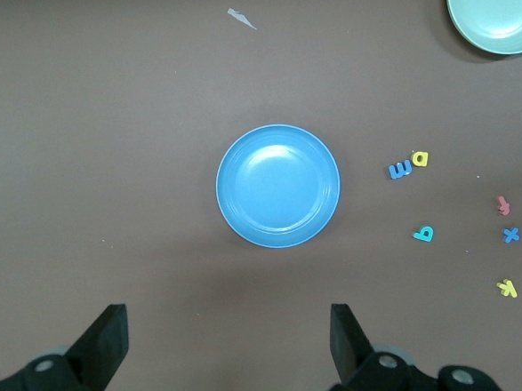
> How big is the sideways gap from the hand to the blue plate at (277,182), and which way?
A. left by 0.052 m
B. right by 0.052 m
B
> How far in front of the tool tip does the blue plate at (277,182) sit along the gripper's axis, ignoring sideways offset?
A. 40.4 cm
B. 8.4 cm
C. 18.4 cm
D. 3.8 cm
A
